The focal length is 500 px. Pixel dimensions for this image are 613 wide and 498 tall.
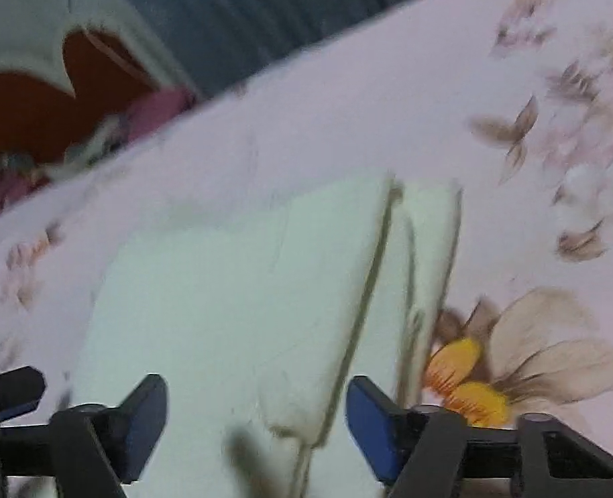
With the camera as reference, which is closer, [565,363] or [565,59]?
[565,363]

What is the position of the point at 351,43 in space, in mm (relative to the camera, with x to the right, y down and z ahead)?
(47, -201, 460)

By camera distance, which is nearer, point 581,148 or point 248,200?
point 581,148

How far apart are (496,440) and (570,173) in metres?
0.199

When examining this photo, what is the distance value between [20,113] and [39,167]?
0.878 feet

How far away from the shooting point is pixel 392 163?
12.62 inches

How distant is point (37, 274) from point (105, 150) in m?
1.252

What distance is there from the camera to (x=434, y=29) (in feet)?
1.315

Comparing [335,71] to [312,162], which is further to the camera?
[335,71]

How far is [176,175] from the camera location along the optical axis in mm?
477

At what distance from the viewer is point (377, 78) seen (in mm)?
398

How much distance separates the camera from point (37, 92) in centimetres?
181.9

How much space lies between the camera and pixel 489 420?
0.181m

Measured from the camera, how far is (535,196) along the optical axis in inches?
9.45

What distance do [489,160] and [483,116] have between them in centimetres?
4.3

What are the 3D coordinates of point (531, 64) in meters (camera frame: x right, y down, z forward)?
(0.159, -0.128, 0.308)

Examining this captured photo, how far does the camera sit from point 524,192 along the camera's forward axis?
0.247m
